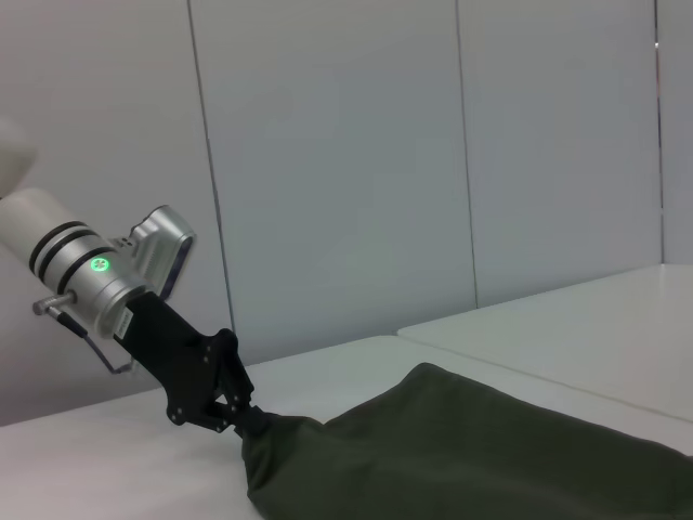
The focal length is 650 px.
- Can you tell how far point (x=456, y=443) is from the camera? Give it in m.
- 0.531 m
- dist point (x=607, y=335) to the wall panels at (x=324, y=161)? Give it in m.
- 0.434 m
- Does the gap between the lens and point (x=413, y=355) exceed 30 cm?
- yes
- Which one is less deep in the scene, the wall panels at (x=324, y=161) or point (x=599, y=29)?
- the wall panels at (x=324, y=161)
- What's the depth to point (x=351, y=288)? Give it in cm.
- 95.7 cm
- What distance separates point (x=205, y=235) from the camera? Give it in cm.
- 86.2 cm
